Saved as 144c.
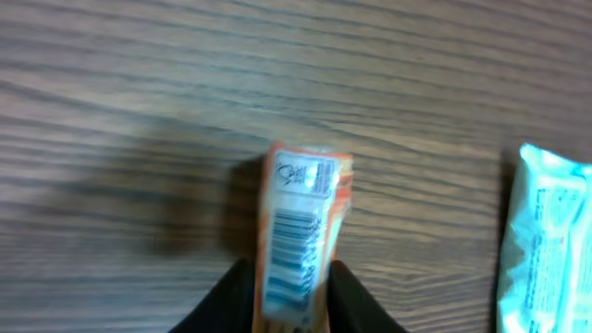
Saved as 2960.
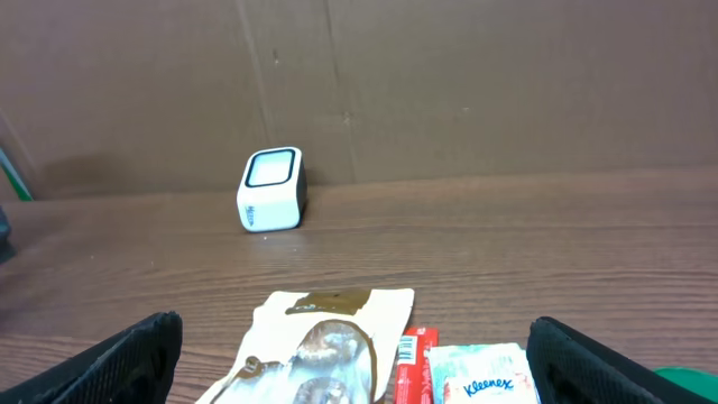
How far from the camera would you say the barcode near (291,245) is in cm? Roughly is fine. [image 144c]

8cm

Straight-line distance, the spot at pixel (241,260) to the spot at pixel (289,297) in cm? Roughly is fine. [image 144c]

2cm

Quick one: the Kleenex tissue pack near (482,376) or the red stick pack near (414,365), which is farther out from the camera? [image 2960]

the red stick pack

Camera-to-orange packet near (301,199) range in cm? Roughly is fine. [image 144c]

8cm

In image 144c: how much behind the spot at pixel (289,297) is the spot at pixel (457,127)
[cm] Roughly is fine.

9cm

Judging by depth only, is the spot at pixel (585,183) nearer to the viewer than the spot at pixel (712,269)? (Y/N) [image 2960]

N

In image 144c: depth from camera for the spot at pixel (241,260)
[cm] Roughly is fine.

9cm

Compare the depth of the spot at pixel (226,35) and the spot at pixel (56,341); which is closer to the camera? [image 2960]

the spot at pixel (56,341)

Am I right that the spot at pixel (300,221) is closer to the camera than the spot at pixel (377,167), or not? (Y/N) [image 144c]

Y

